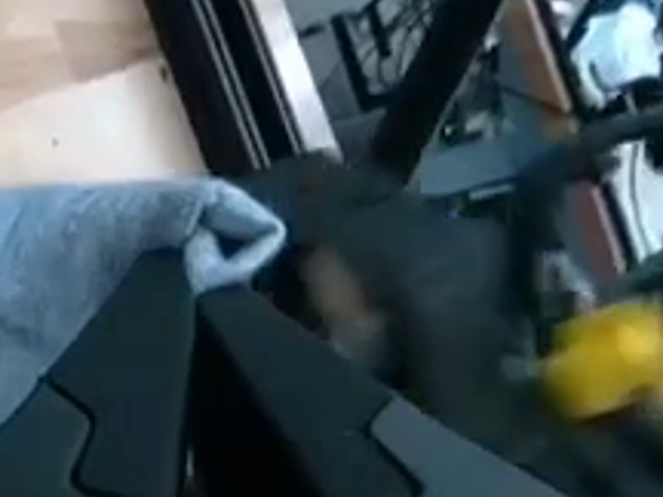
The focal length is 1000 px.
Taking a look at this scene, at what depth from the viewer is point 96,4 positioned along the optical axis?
14.06 inches

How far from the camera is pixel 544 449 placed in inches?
7.54

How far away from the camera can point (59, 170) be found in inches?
12.06

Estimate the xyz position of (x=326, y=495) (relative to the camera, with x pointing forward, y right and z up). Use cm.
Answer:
(6.2, -0.1, -1.5)

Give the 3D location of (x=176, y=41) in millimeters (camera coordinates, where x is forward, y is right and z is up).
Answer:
(401, -63, 84)

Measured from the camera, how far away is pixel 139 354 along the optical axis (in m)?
0.08

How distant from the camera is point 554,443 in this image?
0.636 ft

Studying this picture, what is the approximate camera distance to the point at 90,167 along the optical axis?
324 millimetres

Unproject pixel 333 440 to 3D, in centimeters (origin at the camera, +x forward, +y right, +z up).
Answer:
(6.9, 0.0, -1.3)

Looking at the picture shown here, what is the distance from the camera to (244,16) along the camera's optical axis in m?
0.43

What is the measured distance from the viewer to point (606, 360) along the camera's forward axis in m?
0.20

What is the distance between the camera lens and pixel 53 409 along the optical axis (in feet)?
0.23
